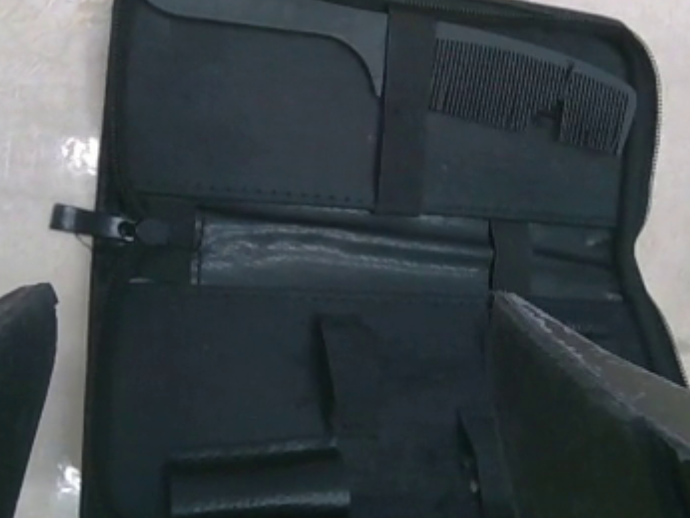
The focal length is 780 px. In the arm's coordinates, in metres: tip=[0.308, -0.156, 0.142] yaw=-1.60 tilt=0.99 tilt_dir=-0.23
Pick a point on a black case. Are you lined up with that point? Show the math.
Black case: pixel (334, 168)
Where the gripper would land if lowered vertically: (174, 292)
Error right in the image ≈ 0.058 m
Error up in the image ≈ 0.045 m
Image right, in the arm's axes = (cos(yaw), sin(yaw)) = (cos(-1.60), sin(-1.60)) = (-0.029, -1.000)
Image up, in the arm's axes = (-sin(yaw), cos(yaw)) = (1.000, -0.029)
Move = error right · image right + error up · image up = 0.058 · (-0.029, -1.000) + 0.045 · (1.000, -0.029) = (0.043, -0.059) m
New position = tip + move = (0.308, -0.156) + (0.043, -0.059) = (0.351, -0.215) m
Distance to move = √(0.043² + (-0.059)²) = 0.073 m
Lined up (within 0.02 m)? 0.073 ≥ 0.02, so no
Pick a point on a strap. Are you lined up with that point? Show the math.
Strap: pixel (409, 28)
Where the gripper would land if lowered vertically: (174, 292)
Error right in the image ≈ 0.085 m
Error up in the image ≈ 0.099 m
Image right, in the arm's axes = (cos(yaw), sin(yaw)) = (cos(-1.60), sin(-1.60)) = (-0.029, -1.000)
Image up, in the arm's axes = (-sin(yaw), cos(yaw)) = (1.000, -0.029)
Move = error right · image right + error up · image up = 0.085 · (-0.029, -1.000) + 0.099 · (1.000, -0.029) = (0.097, -0.088) m
New position = tip + move = (0.308, -0.156) + (0.097, -0.088) = (0.405, -0.244) m
Distance to move = √(0.097² + (-0.088)²) = 0.131 m
Lined up (within 0.02 m)? 0.131 ≥ 0.02, so no
